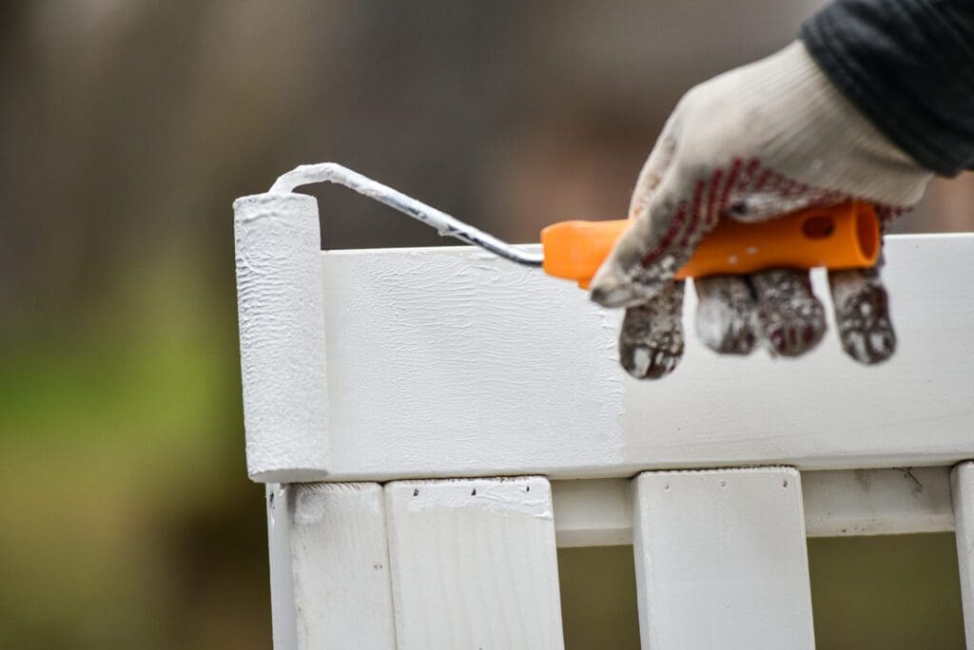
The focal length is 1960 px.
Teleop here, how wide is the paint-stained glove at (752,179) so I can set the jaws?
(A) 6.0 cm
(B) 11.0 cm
B

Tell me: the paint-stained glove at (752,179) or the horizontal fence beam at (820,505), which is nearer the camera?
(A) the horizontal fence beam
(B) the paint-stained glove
B

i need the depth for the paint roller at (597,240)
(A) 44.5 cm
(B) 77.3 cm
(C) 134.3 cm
B

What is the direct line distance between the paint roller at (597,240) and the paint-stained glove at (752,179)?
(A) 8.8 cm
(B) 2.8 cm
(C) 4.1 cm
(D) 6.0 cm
A

